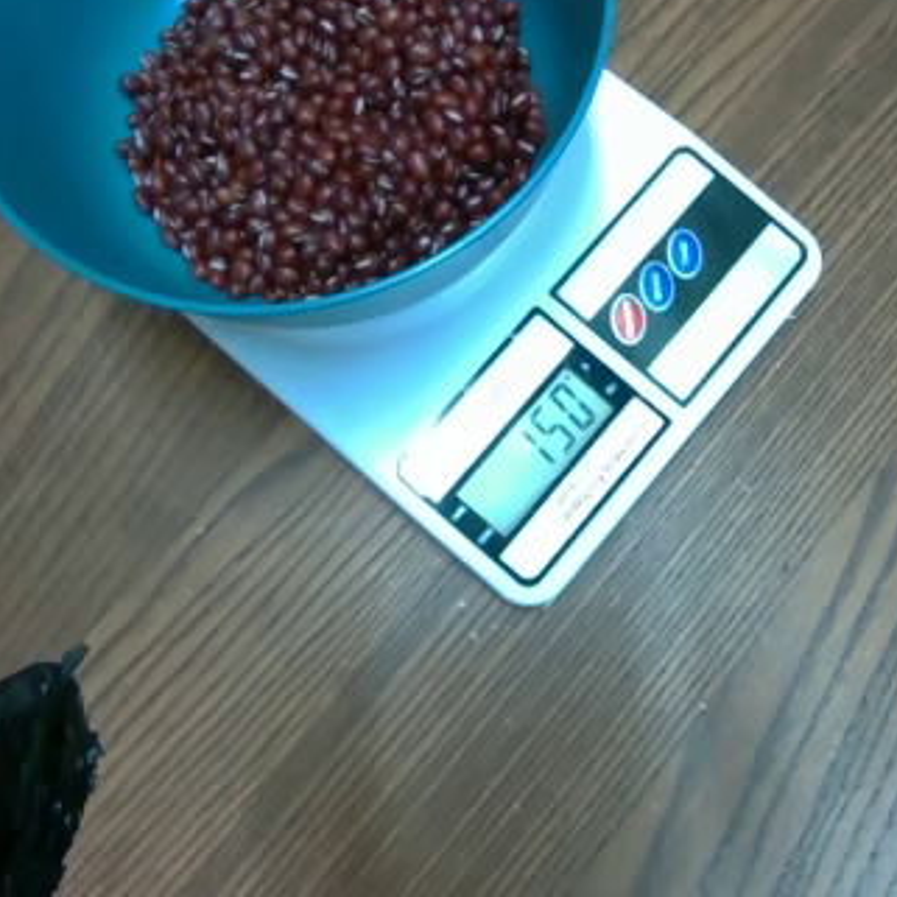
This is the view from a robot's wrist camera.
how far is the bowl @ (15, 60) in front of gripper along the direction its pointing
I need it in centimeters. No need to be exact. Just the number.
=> 19
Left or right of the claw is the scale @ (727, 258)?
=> right
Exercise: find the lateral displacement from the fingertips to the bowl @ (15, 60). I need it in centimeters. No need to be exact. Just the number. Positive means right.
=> -14
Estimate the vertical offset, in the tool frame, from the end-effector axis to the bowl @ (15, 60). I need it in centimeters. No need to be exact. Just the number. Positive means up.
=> 5
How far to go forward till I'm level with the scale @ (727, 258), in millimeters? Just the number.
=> 211
